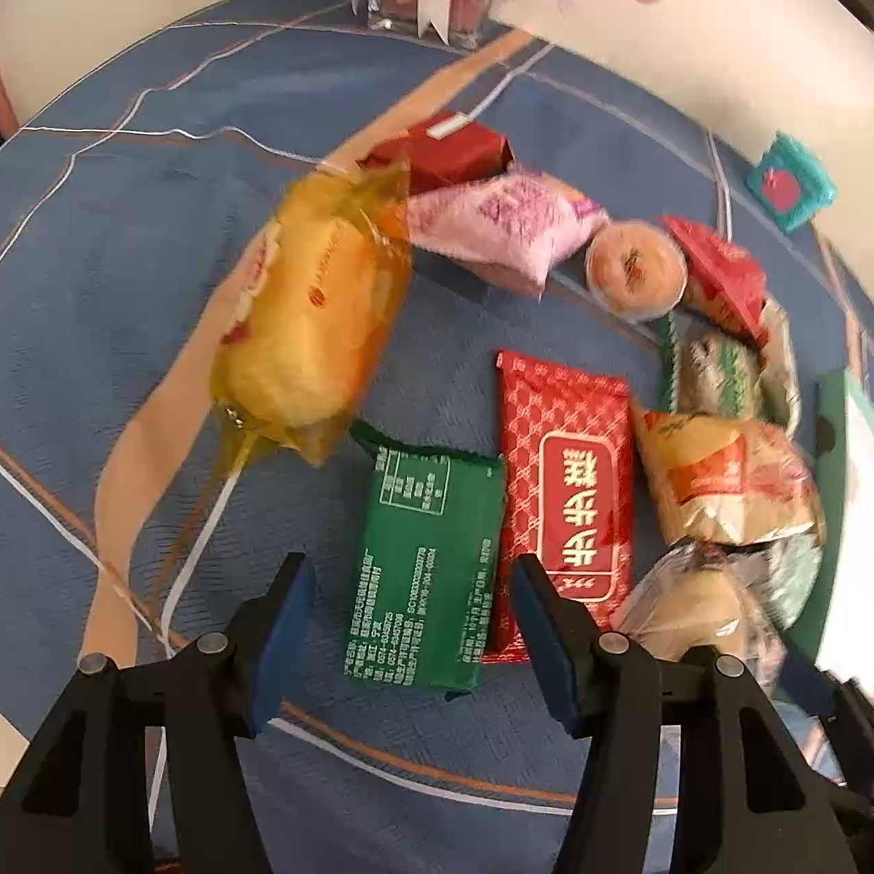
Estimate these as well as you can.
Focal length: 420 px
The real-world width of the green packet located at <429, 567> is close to 4.9 cm.
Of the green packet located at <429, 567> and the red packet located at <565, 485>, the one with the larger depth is the red packet.
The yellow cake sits 12.4 cm from the camera.
